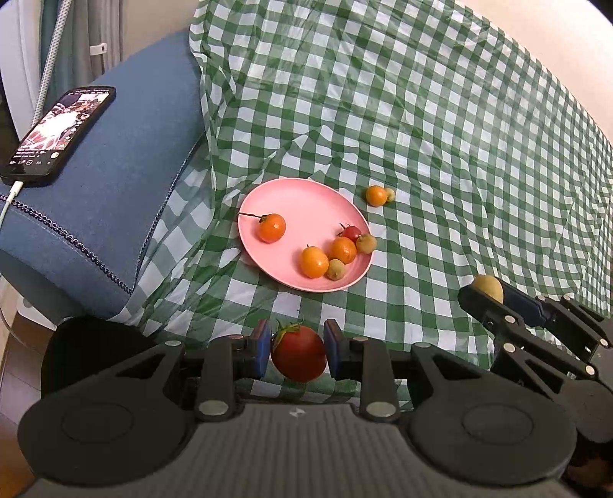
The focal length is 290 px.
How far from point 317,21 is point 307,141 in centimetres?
30.6

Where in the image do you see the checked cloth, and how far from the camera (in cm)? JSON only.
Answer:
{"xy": [422, 114], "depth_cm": 58.2}

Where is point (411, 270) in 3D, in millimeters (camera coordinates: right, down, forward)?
(182, 24, 437)

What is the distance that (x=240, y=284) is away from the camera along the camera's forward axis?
1.133ft

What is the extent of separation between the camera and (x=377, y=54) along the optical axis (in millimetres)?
523

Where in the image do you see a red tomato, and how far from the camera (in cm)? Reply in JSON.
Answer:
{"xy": [299, 358], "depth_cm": 13.4}

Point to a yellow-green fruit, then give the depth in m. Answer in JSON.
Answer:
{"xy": [487, 287], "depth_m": 0.166}

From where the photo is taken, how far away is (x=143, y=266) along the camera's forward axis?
274 mm

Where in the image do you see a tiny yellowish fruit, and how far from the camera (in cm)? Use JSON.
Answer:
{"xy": [390, 195], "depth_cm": 51.0}

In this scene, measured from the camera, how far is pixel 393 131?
591 mm

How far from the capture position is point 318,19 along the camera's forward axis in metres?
0.48

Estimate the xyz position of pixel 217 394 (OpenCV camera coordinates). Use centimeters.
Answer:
(-2.1, 3.5, 6.4)

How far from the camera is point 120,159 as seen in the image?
233mm

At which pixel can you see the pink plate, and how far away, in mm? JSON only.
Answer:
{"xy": [303, 202], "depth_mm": 444}

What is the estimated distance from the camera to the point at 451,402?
0.06m

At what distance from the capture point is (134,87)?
0.28 metres

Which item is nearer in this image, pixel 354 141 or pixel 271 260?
pixel 271 260

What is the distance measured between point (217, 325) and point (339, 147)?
1.432 feet

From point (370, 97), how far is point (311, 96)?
13.6cm

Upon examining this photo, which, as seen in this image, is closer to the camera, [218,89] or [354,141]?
[218,89]

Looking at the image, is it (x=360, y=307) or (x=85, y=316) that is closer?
(x=85, y=316)

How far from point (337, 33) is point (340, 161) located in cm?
31.9
